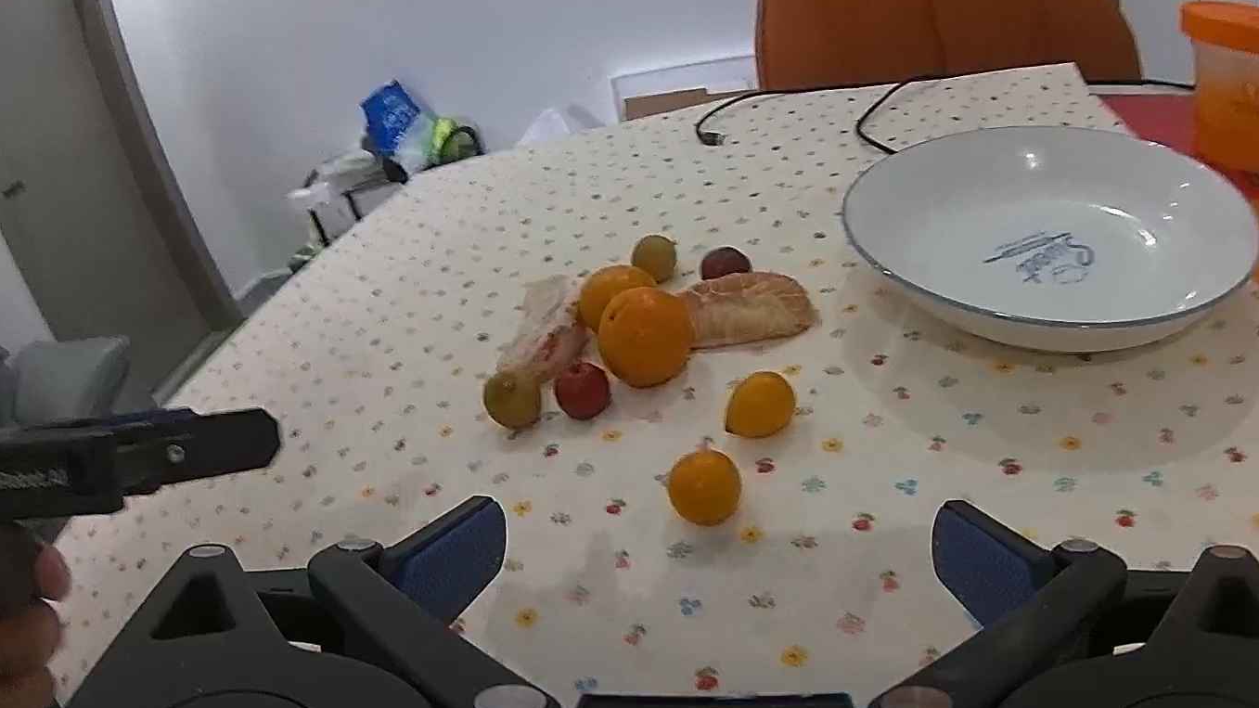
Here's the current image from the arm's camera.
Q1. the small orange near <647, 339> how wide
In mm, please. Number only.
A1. 40

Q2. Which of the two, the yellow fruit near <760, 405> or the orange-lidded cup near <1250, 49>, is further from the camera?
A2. orange-lidded cup

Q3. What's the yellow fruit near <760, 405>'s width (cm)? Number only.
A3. 2.5

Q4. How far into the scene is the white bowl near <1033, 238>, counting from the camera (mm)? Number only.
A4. 326

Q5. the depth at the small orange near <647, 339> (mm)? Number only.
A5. 282

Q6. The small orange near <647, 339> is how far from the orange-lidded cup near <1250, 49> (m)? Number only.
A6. 0.400

